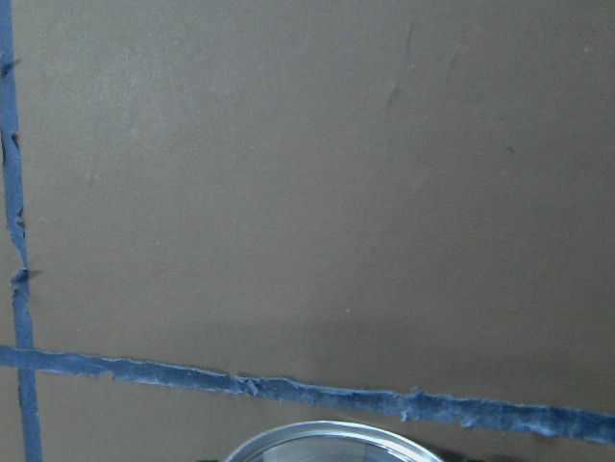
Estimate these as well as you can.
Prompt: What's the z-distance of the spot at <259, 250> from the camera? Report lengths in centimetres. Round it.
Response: 17

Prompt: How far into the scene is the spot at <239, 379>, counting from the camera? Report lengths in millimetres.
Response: 172

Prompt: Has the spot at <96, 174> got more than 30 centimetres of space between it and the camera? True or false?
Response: false

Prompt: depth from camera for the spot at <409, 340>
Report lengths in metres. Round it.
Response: 0.15

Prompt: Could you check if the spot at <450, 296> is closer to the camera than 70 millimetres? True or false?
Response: false

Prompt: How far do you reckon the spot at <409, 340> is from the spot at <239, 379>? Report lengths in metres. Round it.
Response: 0.07

